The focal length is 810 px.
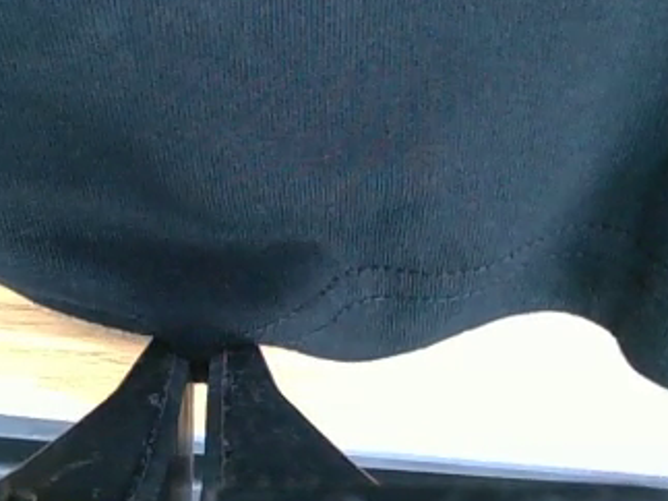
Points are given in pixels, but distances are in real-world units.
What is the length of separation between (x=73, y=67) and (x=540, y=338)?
101 mm

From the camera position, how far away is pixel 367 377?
0.523 feet

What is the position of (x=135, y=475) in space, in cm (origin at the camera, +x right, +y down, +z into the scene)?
(-2.0, 2.2, 7.9)

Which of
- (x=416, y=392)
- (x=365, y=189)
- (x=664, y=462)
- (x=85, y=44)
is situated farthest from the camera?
(x=664, y=462)

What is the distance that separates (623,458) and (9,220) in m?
0.152

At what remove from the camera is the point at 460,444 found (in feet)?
0.601

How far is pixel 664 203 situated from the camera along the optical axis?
0.404 ft

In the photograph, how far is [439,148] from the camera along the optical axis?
113 mm

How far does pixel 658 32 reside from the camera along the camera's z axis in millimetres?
108

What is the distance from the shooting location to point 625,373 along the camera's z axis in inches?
6.69

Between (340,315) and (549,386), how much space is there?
0.057 metres

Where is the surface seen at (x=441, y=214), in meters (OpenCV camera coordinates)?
(0.015, -0.005, 0.122)

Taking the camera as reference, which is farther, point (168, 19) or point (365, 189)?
point (365, 189)

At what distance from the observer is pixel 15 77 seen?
0.316ft

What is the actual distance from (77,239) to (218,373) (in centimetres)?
2.9

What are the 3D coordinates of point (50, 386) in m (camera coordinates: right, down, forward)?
(-0.054, 0.026, 0.148)

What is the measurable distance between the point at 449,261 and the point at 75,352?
6.8 cm

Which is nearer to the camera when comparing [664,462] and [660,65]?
[660,65]

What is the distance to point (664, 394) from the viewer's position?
0.179m

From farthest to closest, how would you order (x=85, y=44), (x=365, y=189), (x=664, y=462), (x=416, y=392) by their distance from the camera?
1. (x=664, y=462)
2. (x=416, y=392)
3. (x=365, y=189)
4. (x=85, y=44)

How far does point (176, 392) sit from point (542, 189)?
0.061m

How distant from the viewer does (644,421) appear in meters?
0.186
